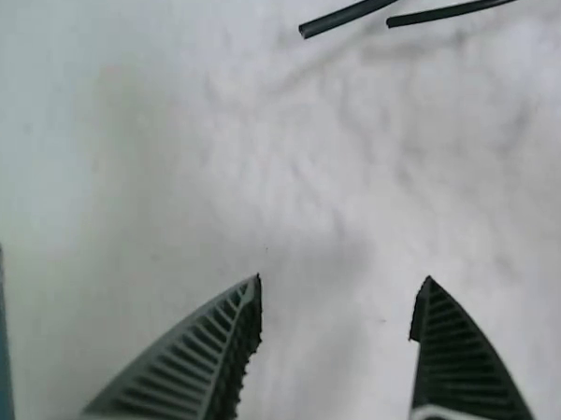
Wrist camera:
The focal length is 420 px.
distance from camera to the surface at x=79, y=43, in inches? Tell me briefly.
Answer: Approximately 7.4in.
Find out if the surface at x=545, y=183 is farther than 9.4in from the camera
Answer yes or no.
Answer: No.
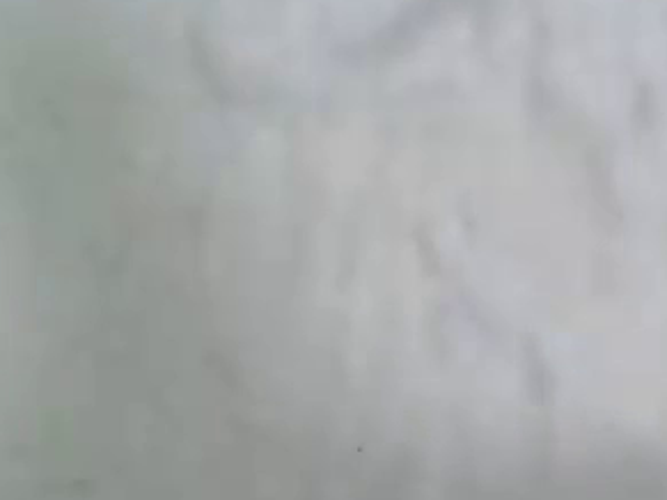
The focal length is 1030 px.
distance from camera to the surface at x=33, y=102, in inches? Tell me briefly.
Answer: Approximately 7.2in.
Find out if the surface at x=115, y=372 is farther than 10in from the camera
Answer yes or no.
Answer: No.
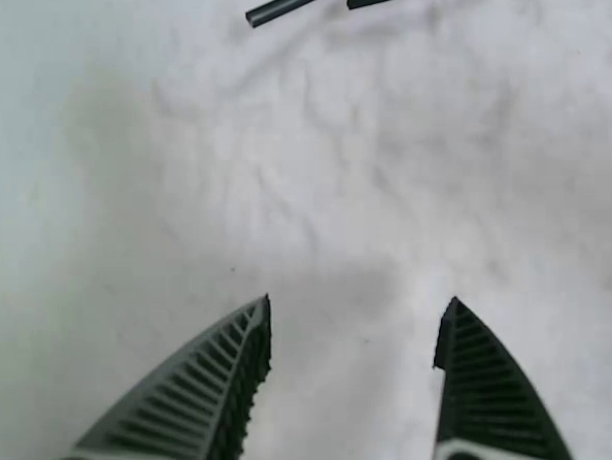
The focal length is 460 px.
distance from camera to the surface at x=99, y=72, in inches? Tell me briefly.
Answer: Approximately 6.7in.
Find out if the surface at x=450, y=235 is farther than 10in from the camera
Answer yes or no.
Answer: No.
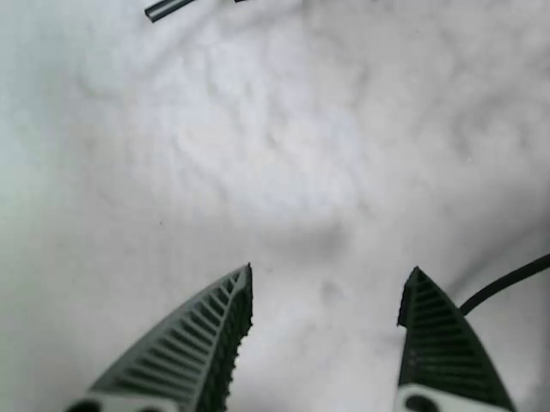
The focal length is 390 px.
distance from camera to the surface at x=205, y=302, in inches? Tell me briefly.
Answer: Approximately 4.1in.
Find out if the surface at x=158, y=15 is farther than 3.1in from the camera
Answer yes or no.
Answer: Yes.
